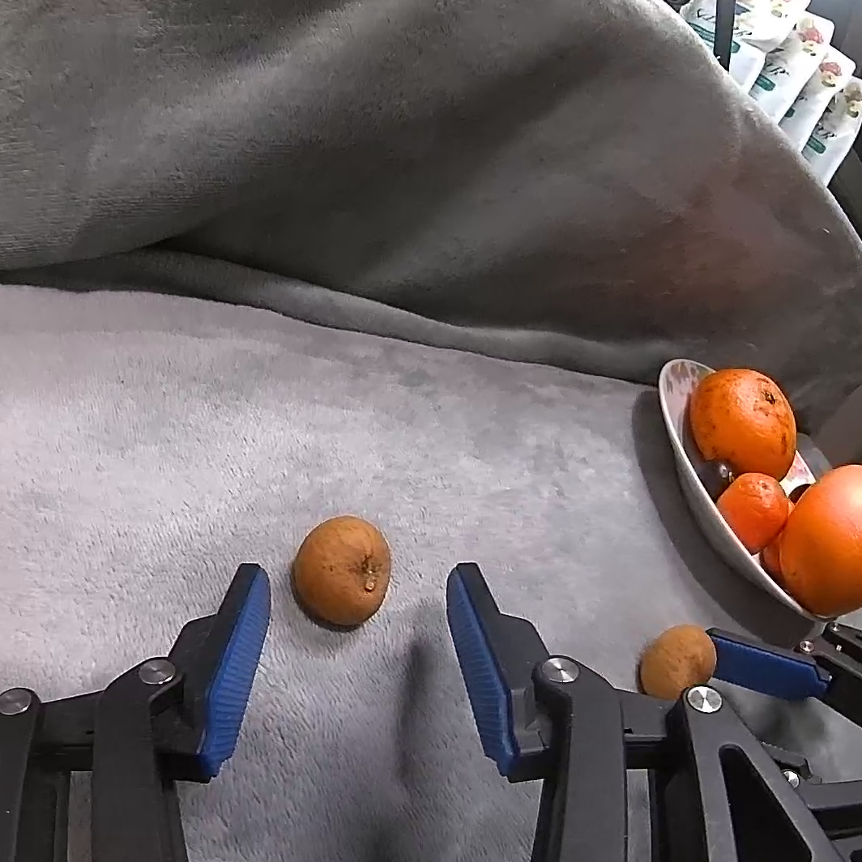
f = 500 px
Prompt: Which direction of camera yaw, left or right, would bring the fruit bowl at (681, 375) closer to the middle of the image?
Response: right

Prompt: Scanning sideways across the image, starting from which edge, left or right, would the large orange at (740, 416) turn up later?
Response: left

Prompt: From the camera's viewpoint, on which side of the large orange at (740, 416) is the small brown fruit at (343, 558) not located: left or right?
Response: right

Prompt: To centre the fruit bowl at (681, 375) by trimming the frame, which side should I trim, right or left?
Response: left

